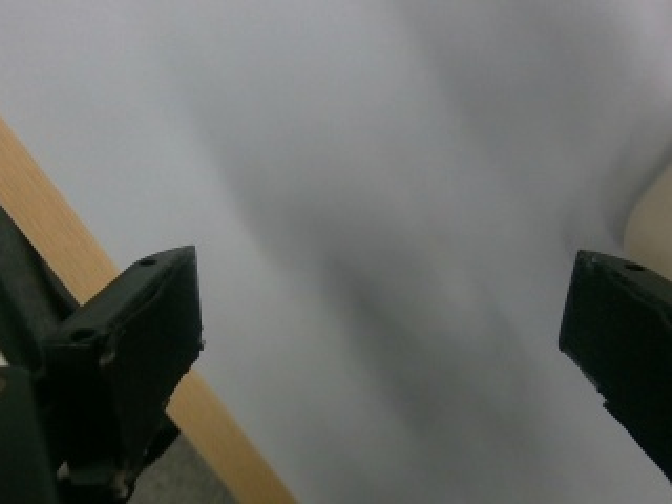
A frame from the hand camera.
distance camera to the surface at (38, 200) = 15.3 cm
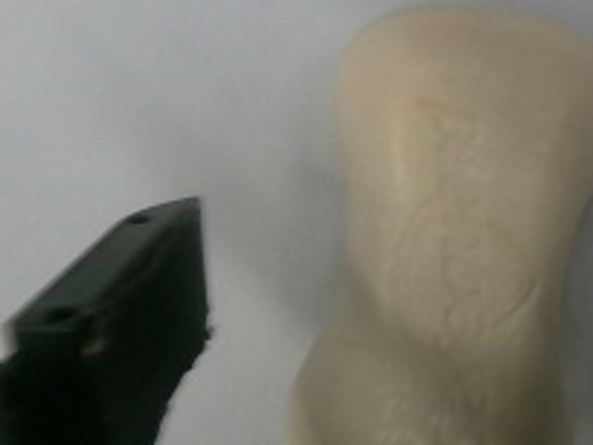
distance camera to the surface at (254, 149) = 13.9 cm
